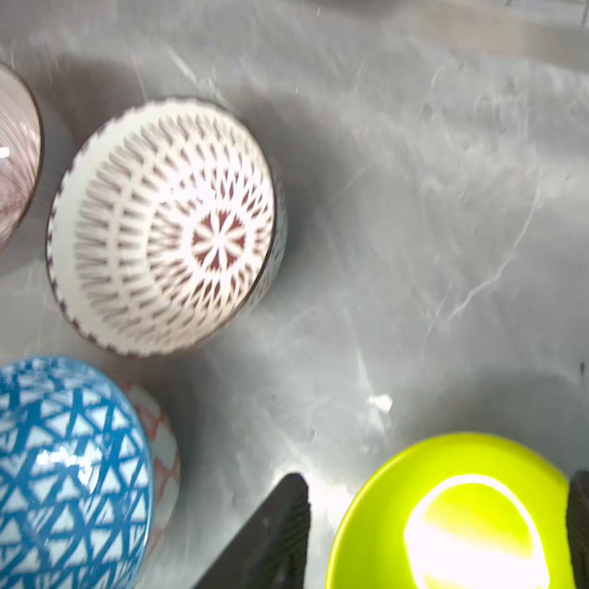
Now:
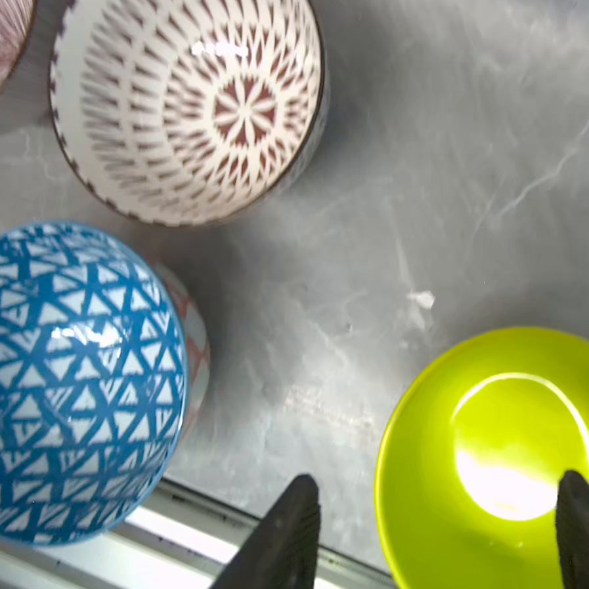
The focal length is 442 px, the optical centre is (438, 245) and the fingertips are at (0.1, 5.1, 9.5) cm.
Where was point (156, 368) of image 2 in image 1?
[132, 484]
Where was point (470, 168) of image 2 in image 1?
[420, 277]
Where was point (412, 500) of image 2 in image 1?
out of view
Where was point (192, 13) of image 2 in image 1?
[174, 162]
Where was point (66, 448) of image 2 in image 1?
[42, 571]
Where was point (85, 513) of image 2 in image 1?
out of view
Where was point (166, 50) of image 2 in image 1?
[151, 194]
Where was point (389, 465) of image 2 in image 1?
[340, 574]
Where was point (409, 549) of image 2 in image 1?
out of view
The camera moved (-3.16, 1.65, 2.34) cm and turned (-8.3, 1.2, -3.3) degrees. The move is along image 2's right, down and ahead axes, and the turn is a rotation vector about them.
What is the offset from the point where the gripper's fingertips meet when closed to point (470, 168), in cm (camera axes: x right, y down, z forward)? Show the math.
Match in image 1: (420, 277)
Lens distortion: small
Without the rotation = (420, 277) rotated by (8.3, -1.2, 3.3) degrees = (411, 212)
Parallax in x = 411 - 470 = -59 px
Pixels from centre = 411 - 438 = -27 px
Depth = (focal length * move right - pixels from centre * move ahead) / parallax = (442 * (-3.16) - (-27) * 2.34) / (-59) = (-1396.72 - (-63.18)) / (-59) = -1333.54 / (-59) = 22.6 cm
Right of the camera ~ 1.7 cm
Down from the camera ~ -3.7 cm
From the fingertips = (right, down, depth) - fingertips = (1.7, -3.7, 22.6) - (0.1, 5.1, 9.5) = (1.6, -8.8, 13.1) cm
Would closing now pinch that exact spot? no
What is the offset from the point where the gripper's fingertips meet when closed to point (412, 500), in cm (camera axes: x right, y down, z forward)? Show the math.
Match in image 1: out of view, so can't triangulate
Depth by eye ~ 19.0 cm
Right of the camera ~ -1.1 cm
Down from the camera ~ 10.2 cm
From the fingertips = (right, down, depth) - fingertips = (-1.1, 10.2, 19.0) - (0.1, 5.1, 9.5) = (-1.2, 5.1, 9.5) cm
Would closing now pinch that exact spot? no
